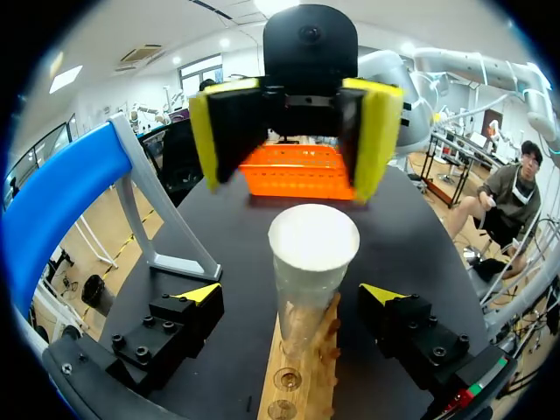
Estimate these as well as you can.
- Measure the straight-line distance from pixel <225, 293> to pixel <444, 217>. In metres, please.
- I get 2.200 metres.
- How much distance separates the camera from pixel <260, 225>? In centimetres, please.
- Roughly 37.3 centimetres from the viewpoint.
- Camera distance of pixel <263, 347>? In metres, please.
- 0.192 metres.
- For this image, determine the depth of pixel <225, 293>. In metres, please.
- Depth: 0.255 metres.
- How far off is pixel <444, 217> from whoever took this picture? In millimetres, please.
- Somewhere near 1505 millimetres.
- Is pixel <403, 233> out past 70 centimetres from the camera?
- No.
